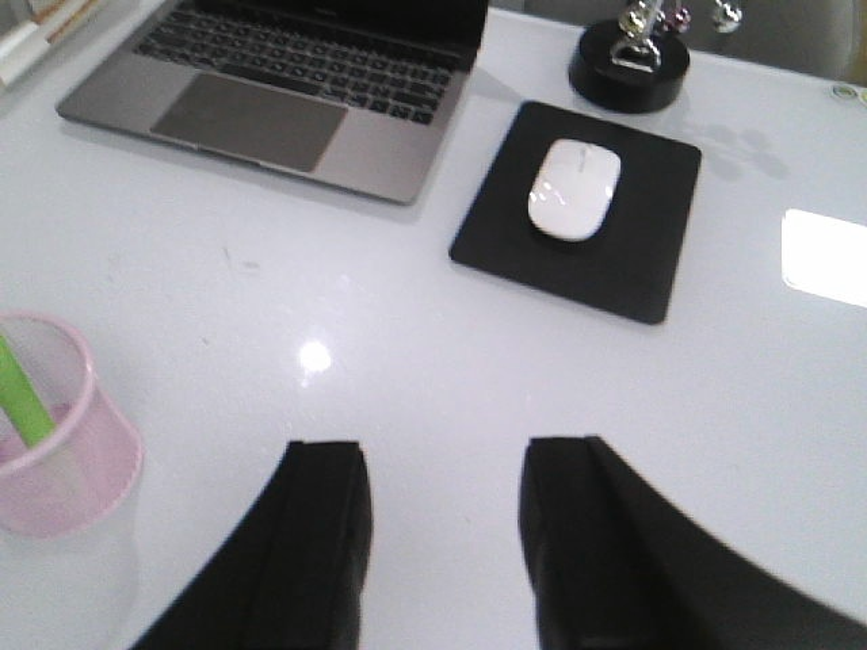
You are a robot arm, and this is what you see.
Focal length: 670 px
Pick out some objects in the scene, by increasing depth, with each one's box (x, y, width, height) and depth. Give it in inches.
- pink plastic cup: [0, 313, 144, 225], 12.9 in
- black mouse pad: [450, 102, 252, 222], 19.6 in
- white computer mouse: [528, 139, 92, 103], 20.0 in
- gray laptop: [58, 0, 430, 203], 22.7 in
- black round base: [569, 20, 121, 94], 23.4 in

